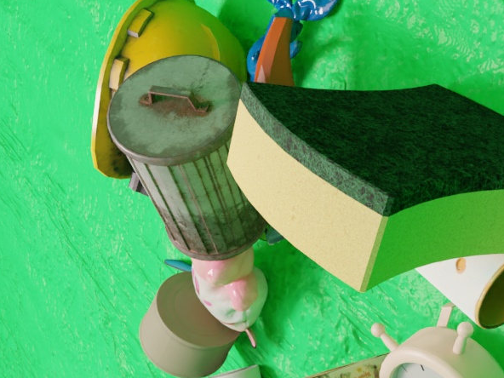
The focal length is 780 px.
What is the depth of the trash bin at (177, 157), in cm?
80.2
